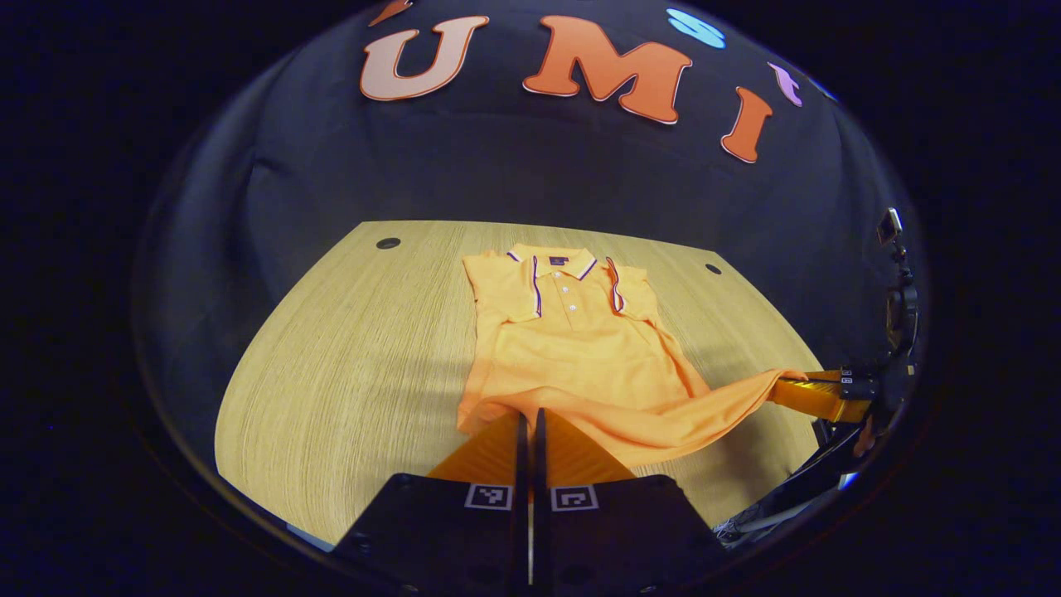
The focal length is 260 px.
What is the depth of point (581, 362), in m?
0.317
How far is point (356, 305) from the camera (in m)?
0.353
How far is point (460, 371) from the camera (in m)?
0.293
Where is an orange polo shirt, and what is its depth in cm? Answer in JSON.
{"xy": [580, 357], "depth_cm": 32.3}
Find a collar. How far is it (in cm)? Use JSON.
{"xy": [580, 264], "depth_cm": 51.0}
